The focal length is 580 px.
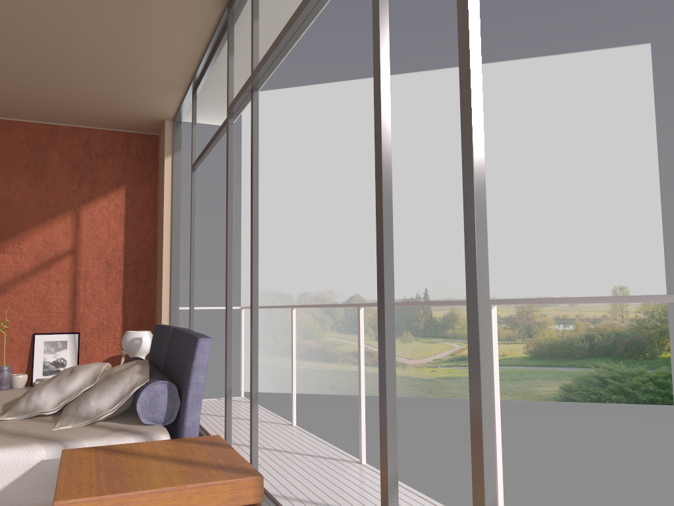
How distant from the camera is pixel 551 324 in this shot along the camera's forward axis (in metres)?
21.0

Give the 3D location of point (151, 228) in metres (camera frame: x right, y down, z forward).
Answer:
(-2.18, -0.28, 6.87)

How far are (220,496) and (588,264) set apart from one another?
21.3 meters

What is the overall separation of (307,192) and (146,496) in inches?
895

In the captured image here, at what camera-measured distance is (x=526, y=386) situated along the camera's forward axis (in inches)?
828

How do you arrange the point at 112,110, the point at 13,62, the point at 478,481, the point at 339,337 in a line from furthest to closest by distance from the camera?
the point at 339,337 > the point at 112,110 > the point at 13,62 > the point at 478,481

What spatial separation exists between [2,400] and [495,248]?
793 inches

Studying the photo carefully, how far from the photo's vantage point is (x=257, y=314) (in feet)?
11.2

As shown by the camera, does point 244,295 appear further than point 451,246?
Yes

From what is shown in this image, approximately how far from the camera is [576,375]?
2061 centimetres

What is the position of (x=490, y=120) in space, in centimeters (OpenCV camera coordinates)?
(586, -505, 2224)

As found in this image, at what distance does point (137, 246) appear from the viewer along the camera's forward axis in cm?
679

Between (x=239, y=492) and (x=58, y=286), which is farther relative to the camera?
(x=58, y=286)

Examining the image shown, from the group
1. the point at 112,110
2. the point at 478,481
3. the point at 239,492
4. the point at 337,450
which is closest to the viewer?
the point at 478,481

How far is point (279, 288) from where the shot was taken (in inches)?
947

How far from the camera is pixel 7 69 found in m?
5.09

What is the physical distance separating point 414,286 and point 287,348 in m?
5.76

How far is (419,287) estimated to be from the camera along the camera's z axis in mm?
22440

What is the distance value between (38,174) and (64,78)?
5.15ft

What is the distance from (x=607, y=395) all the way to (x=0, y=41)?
2086 centimetres

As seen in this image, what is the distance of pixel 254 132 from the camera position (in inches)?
138

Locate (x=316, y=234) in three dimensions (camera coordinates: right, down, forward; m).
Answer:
(-0.85, -0.77, 23.82)

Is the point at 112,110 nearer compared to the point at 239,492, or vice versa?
the point at 239,492
